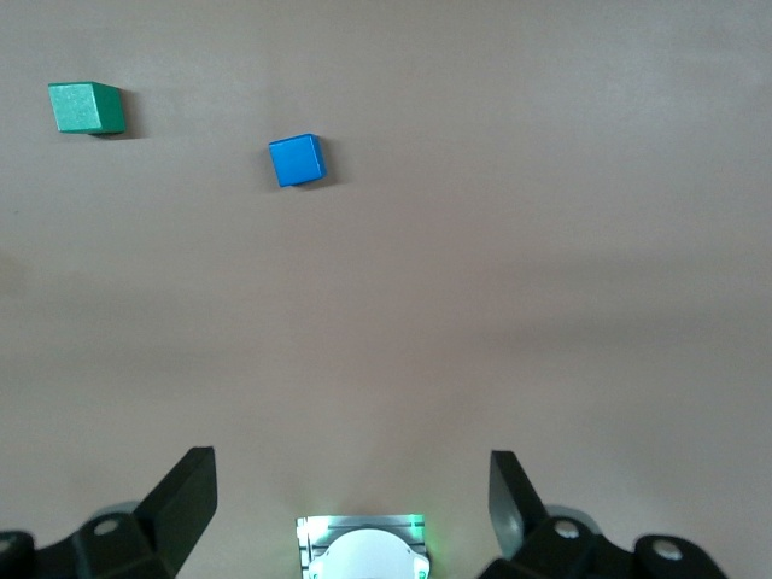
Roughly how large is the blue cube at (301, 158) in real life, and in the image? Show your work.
Real size ≈ 5.4 cm
Opposite edges: (274, 166), (321, 153)
Size in the image = √((321 - 274)² + (166 - 153)²) = 49 px
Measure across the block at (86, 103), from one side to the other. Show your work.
Real size ≈ 5.2 cm
Opposite edges: (86, 82), (86, 133)
Size in the image = 133 - 82 = 51 px
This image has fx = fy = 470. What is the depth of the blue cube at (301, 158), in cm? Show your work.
Distance = focal length · real size / size in the image = 470 · 5.4 / 49 = 51.8 cm
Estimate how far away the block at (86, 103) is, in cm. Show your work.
Distance = focal length · real size / size in the image = 470 · 5.2 / 51 = 47.9 cm
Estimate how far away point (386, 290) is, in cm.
61.0
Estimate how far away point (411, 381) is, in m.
0.648
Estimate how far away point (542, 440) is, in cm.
67.6
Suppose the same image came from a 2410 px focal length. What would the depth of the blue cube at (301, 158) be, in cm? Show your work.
Distance = focal length · real size / size in the image = 2410 · 5.4 / 49 = 265.6 cm
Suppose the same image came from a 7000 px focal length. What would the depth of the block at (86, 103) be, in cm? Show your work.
Distance = focal length · real size / size in the image = 7000 · 5.2 / 51 = 713.7 cm
